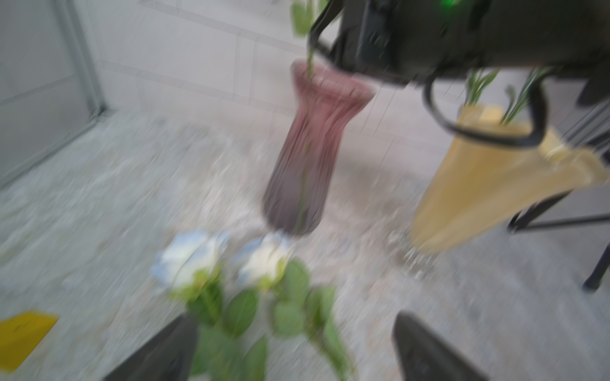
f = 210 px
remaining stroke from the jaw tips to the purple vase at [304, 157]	8.1 inches
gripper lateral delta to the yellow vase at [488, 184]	right: 8.4 inches
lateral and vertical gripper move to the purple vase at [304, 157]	right: 0.3 inches / up: 0.2 inches
